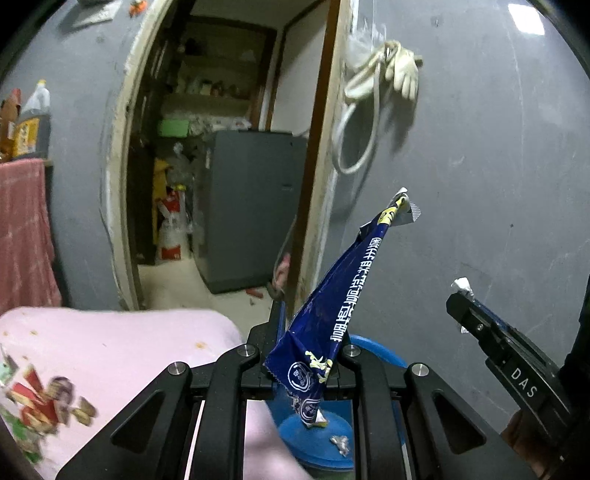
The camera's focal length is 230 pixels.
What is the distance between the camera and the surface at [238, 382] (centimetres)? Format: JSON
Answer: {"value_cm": 6.3}
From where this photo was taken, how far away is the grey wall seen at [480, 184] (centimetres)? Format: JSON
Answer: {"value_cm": 42.6}
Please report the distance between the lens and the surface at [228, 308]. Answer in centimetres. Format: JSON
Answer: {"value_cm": 108.0}
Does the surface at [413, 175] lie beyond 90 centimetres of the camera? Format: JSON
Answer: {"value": false}
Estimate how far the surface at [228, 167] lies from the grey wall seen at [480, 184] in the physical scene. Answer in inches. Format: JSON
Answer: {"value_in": 37.8}
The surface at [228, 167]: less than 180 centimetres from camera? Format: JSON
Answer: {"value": true}
